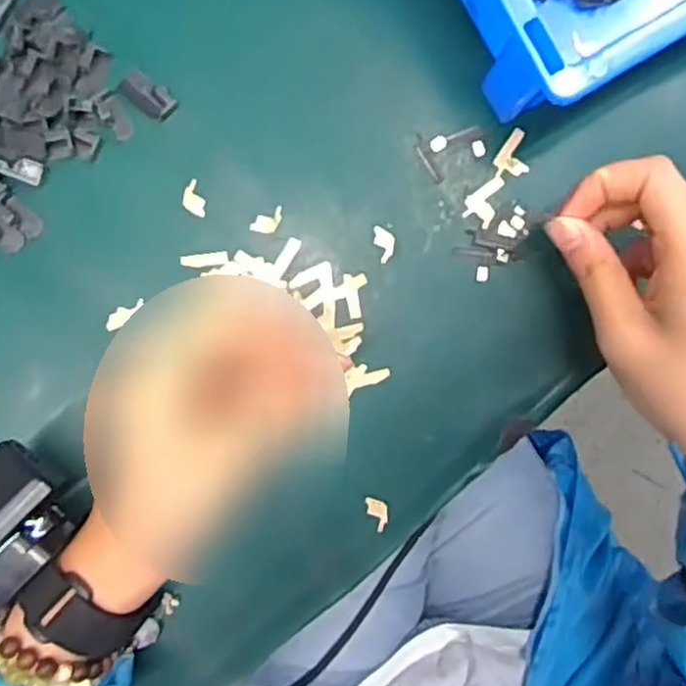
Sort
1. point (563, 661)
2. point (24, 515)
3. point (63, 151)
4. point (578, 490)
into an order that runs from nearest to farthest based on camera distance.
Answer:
point (24, 515), point (63, 151), point (563, 661), point (578, 490)

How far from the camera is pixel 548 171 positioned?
37.6 centimetres

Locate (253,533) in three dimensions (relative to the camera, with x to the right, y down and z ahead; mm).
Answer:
(-44, 94, 365)

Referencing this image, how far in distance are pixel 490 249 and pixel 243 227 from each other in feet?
0.40

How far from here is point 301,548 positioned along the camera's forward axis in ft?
1.21

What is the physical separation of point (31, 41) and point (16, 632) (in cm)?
25.6

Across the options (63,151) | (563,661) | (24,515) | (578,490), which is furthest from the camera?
(578,490)

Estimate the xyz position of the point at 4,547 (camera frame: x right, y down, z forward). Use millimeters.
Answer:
(-130, 79, 289)

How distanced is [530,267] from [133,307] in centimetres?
19.6

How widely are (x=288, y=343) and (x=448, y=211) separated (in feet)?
0.34

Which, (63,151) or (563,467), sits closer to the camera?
(63,151)

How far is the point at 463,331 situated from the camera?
37.7 cm

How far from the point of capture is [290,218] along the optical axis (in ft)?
1.20

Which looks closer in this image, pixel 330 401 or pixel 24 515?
pixel 24 515

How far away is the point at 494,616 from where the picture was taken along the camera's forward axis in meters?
0.50

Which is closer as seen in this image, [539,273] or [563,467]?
[539,273]

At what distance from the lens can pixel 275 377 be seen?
1.183ft

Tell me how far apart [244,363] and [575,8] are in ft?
0.77

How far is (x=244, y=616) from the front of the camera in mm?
369

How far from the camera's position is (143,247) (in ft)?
1.18

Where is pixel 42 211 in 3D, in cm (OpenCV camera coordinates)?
(-13.8, -6.1, 35.2)

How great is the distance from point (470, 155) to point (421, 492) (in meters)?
0.17

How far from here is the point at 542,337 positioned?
1.233ft
